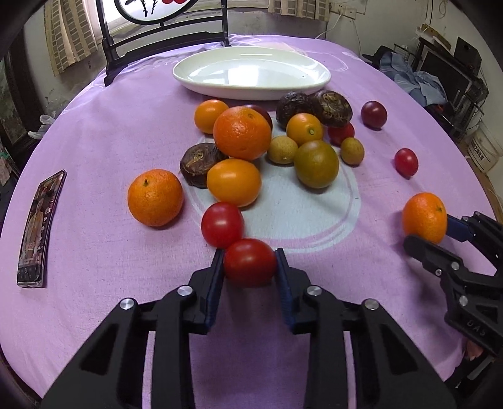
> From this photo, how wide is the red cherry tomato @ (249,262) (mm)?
roughly 29 mm
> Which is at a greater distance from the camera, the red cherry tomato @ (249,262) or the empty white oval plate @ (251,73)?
That would be the empty white oval plate.
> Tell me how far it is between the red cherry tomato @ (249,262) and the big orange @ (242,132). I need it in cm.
Close to 8 cm.
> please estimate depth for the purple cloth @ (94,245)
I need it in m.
It's about 0.13 m away.
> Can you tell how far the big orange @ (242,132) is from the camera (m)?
It's roughly 0.12 m from the lens.
